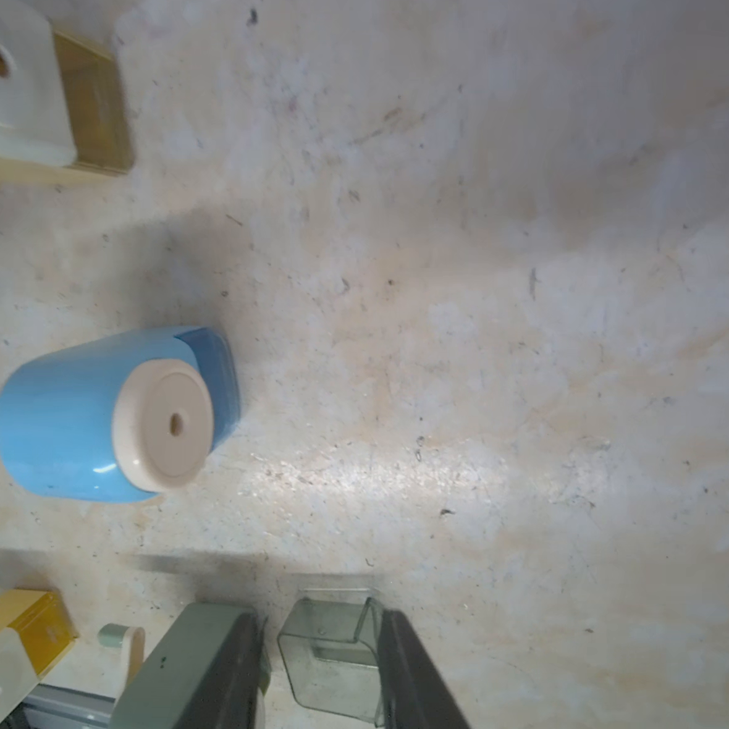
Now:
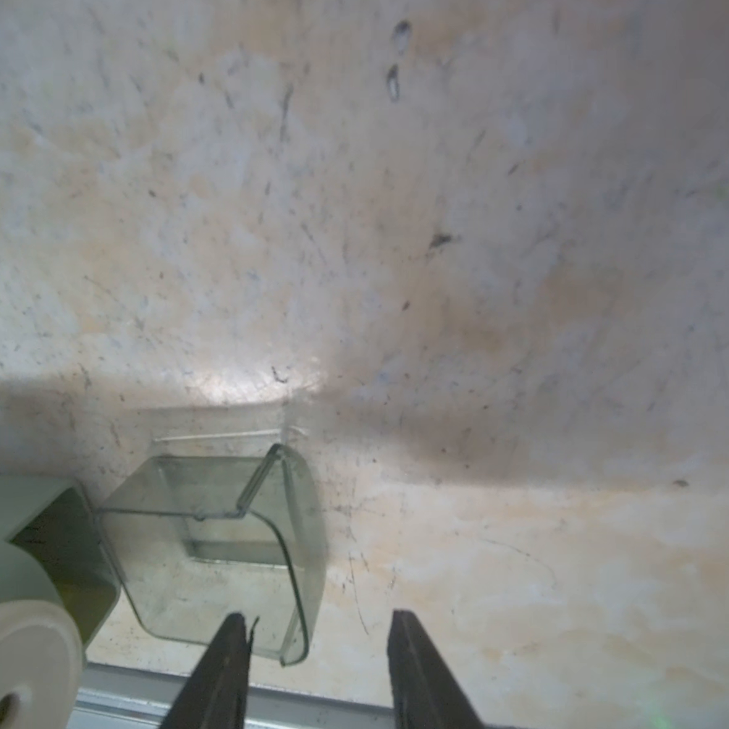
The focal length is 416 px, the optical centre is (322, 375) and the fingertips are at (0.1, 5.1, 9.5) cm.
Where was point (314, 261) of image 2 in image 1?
[386, 515]
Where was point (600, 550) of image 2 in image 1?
[556, 666]
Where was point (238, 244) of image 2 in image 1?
[350, 505]
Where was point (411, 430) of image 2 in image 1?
[440, 594]
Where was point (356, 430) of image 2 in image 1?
[410, 592]
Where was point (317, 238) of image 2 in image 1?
[388, 506]
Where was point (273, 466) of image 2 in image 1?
[367, 610]
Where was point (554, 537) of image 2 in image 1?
[528, 657]
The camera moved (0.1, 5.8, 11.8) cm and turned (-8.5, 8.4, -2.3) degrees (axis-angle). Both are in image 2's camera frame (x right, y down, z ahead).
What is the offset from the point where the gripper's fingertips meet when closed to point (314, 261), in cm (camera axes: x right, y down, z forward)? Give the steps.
Match in image 1: (386, 515)
Lens distortion: small, but non-square pixels can throw off triangulation
Depth ~ 9.6 cm
Right of the camera = (x - centre x) * depth / focal length = (314 - 322) * 9.6 / 416 = -0.2 cm
Down from the camera = (y - centre y) * depth / focal length = (261 - 375) * 9.6 / 416 = -2.6 cm
From the fingertips = (right, down, depth) - fingertips = (-0.2, -2.6, 9.6) - (0.1, 5.1, 9.5) = (-0.3, -7.7, 0.1) cm
Would closing now pinch that exact spot? no
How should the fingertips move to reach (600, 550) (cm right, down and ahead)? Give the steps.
Match in image 1: (556, 666)
Lens distortion: small
Corrected for the turn = (556, 666) rotated by (8.5, -8.4, 2.3) degrees = (457, 574)
Parallax in x = 457 - 600 = -143 px
Pixels from centre = 457 - 322 = 135 px
Depth = (focal length * move right - pixels from centre * move ahead) / parallax = (416 * 0.1 - 135 * 11.8) / (-143) = (41.6 - 1593) / (-143) = -1551.4 / (-143) = 10.8 cm
Right of the camera ~ 7.2 cm
Down from the camera ~ 4.2 cm
From the fingertips = (right, down, depth) - fingertips = (7.2, 4.2, 10.8) - (0.1, 5.1, 9.5) = (7.1, -0.9, 1.3) cm
Would closing now pinch that exact spot? no
